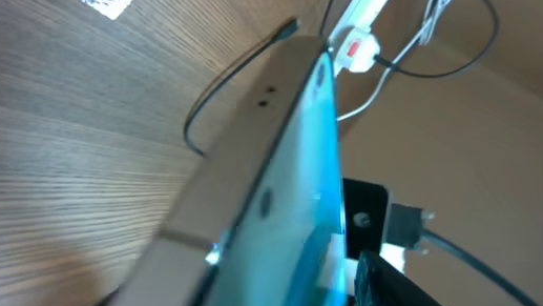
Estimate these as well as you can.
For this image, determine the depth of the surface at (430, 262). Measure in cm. 79.8 cm or so.
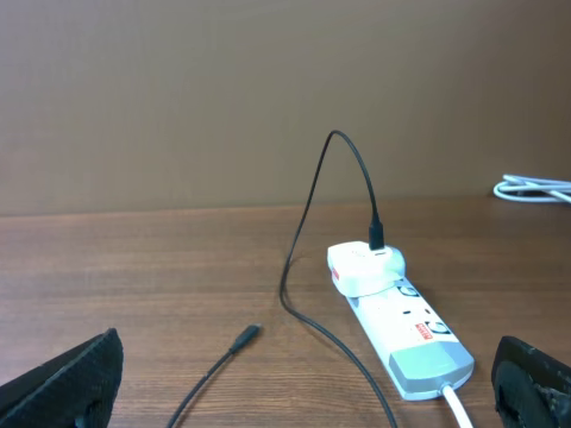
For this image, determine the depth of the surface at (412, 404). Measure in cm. 28.2 cm or so.
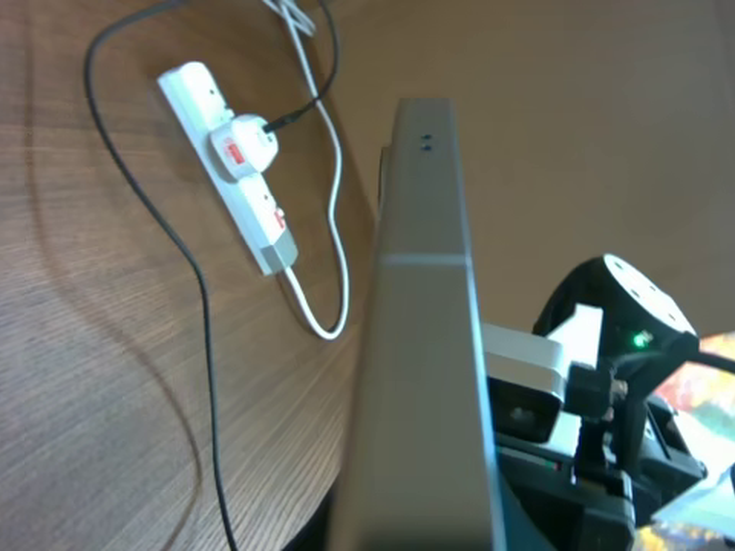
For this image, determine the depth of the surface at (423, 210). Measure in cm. 10.7 cm or so.
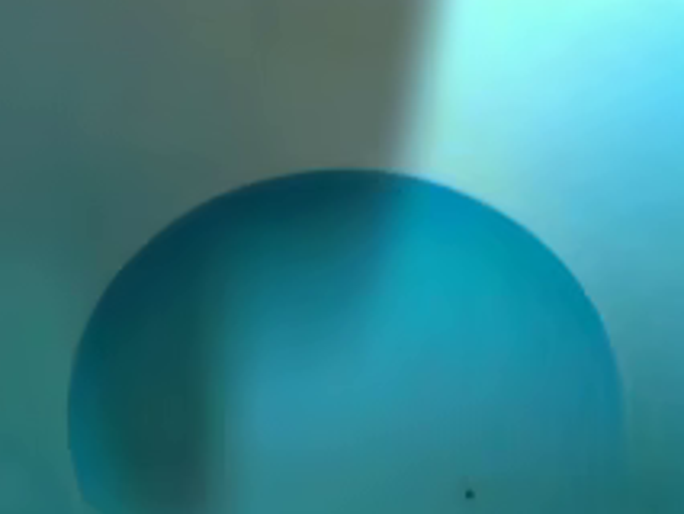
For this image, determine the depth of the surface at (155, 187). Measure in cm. 7.4 cm or so.
